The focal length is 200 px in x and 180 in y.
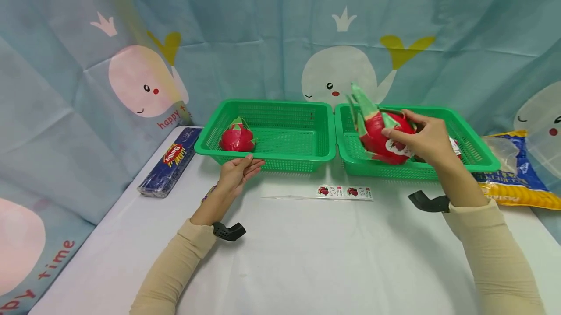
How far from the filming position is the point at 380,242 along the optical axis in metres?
0.435

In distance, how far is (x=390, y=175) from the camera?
0.554 metres

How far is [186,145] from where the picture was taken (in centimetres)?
60.4

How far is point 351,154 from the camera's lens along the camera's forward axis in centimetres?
49.3

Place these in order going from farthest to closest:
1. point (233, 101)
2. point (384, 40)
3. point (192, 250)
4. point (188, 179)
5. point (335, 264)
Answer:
1. point (233, 101)
2. point (188, 179)
3. point (384, 40)
4. point (335, 264)
5. point (192, 250)

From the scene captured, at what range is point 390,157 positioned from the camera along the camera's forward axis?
0.388 metres

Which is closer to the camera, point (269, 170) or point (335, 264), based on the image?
point (335, 264)

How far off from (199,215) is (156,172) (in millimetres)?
240

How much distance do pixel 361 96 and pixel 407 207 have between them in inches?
12.45

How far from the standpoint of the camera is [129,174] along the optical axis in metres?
0.539

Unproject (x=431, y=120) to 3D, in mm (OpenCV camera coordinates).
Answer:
(245, -70, 344)

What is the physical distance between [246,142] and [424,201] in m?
0.421

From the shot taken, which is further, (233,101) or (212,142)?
(233,101)

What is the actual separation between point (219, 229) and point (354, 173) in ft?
1.228

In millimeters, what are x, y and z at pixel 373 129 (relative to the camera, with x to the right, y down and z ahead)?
(169, -60, 396)

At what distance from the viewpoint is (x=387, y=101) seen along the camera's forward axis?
2.008ft

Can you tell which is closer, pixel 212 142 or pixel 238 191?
pixel 238 191

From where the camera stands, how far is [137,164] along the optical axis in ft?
1.899

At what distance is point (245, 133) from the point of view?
566 millimetres

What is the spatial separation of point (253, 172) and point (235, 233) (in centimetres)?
15.4

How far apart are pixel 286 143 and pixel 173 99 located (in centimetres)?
41.4

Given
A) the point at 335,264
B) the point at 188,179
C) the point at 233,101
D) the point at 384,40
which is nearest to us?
the point at 335,264

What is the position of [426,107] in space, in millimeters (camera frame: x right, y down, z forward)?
(417, -165, 604)
